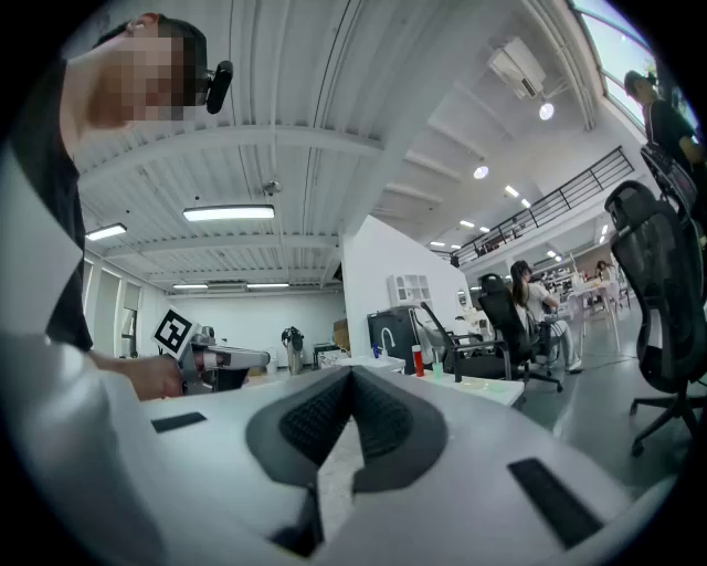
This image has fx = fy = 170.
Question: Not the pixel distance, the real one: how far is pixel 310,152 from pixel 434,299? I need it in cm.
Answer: 382.7 centimetres or so.

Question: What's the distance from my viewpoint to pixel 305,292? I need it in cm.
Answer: 536.1 centimetres, roughly.

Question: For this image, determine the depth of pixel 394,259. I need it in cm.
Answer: Pixel 394,259 sits about 381.2 centimetres away.

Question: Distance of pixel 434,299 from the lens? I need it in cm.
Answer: It's 384.4 centimetres away.

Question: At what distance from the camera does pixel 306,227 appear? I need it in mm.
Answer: It's 2714 millimetres away.

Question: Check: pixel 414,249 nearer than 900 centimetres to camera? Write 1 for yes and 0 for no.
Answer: 1

